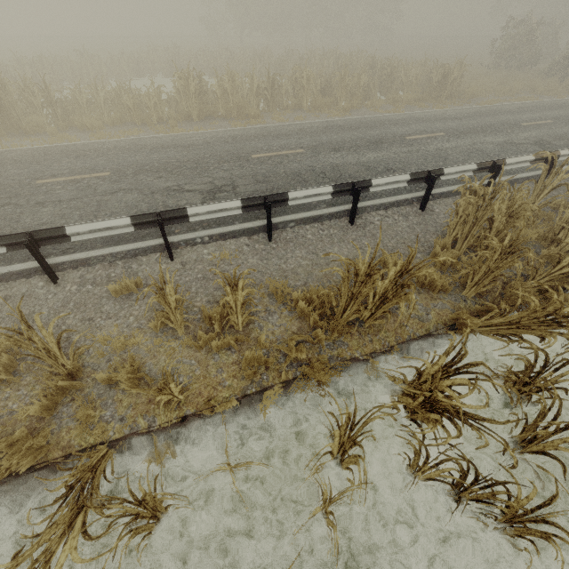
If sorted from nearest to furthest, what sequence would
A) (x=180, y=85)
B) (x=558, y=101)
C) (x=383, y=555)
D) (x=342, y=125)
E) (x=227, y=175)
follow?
(x=383, y=555), (x=227, y=175), (x=342, y=125), (x=180, y=85), (x=558, y=101)

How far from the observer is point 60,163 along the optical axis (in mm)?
8469

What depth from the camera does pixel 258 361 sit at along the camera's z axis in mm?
3986

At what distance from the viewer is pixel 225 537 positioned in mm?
3283

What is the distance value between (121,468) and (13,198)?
280 inches

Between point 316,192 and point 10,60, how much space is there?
945 inches

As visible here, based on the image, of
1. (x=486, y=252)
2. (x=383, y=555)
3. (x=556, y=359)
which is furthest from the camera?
(x=556, y=359)

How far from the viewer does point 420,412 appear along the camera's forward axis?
11.1 feet

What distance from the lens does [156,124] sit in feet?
40.9

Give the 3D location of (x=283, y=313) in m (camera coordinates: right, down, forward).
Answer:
(-0.02, 0.48, 4.70)

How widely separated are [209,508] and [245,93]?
1649 centimetres

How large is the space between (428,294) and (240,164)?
6.45 m

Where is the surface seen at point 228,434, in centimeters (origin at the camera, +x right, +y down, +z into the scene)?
(-75, 199, 378)

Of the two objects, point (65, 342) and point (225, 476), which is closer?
point (225, 476)

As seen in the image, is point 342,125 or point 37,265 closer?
point 37,265

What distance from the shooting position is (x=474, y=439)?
4.07 m

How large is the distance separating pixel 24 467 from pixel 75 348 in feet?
5.12

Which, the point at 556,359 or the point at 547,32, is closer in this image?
the point at 556,359

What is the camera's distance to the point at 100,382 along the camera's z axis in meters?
3.79

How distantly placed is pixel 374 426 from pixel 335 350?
121cm
